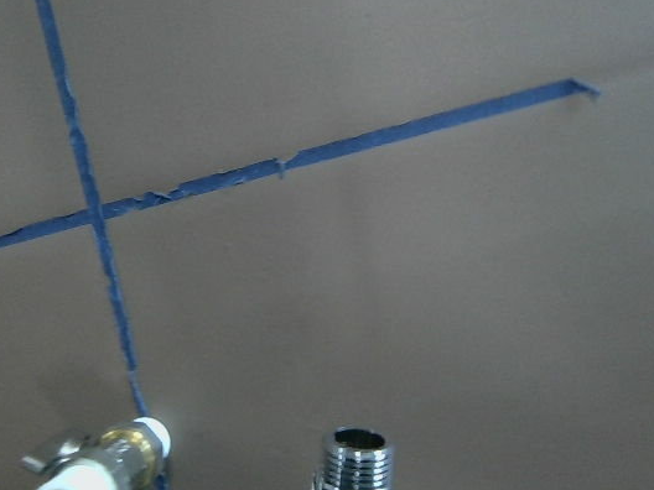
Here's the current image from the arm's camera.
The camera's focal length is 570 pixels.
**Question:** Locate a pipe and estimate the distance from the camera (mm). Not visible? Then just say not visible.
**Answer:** (354, 468), 161 mm

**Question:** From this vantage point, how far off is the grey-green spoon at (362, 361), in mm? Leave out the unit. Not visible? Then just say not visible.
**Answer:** not visible

